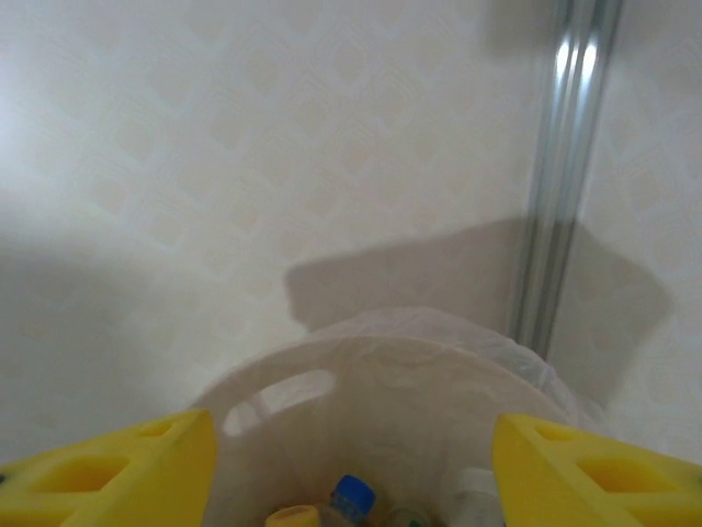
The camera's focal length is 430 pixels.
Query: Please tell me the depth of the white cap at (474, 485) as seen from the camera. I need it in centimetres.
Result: 34.8 cm
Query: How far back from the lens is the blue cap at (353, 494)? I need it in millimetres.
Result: 312 mm
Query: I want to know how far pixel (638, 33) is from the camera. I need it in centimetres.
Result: 31.2 cm
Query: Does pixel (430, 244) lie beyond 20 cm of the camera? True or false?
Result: true
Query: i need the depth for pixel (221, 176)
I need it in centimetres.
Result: 33.3 cm
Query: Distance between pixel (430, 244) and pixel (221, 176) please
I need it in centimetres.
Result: 20.3 cm
